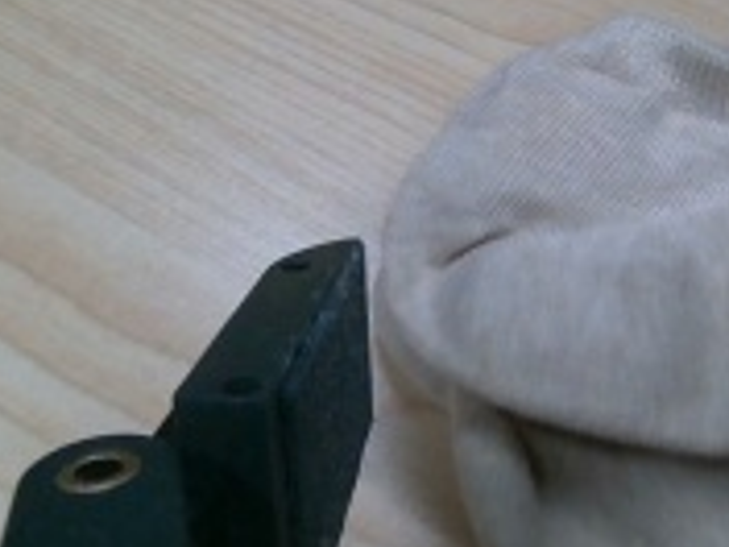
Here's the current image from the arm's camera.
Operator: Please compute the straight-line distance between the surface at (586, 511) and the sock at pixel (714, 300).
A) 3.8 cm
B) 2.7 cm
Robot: A) 3.8 cm
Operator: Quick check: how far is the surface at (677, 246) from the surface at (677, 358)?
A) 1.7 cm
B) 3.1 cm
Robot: A) 1.7 cm
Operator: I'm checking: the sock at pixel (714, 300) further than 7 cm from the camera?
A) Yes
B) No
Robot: A) Yes
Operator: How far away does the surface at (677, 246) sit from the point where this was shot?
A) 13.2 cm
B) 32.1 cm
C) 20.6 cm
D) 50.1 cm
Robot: A) 13.2 cm
